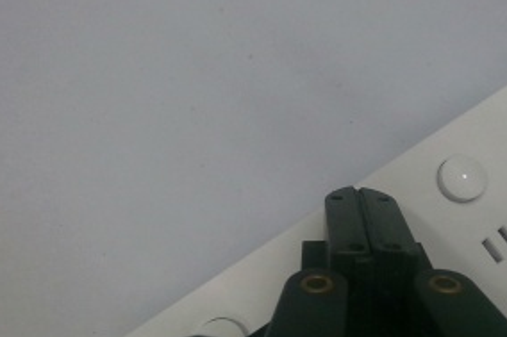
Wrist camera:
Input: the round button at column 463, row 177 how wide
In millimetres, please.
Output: 14mm.
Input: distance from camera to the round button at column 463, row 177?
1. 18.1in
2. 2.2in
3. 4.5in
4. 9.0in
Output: 3
